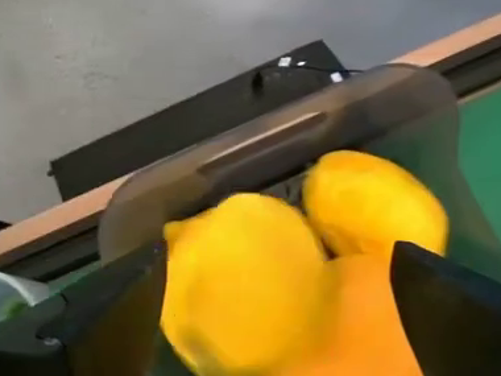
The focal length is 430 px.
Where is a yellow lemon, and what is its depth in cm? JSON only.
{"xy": [372, 207], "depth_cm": 16.8}
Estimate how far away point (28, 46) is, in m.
1.21
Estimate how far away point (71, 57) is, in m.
1.18
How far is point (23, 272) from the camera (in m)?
0.23
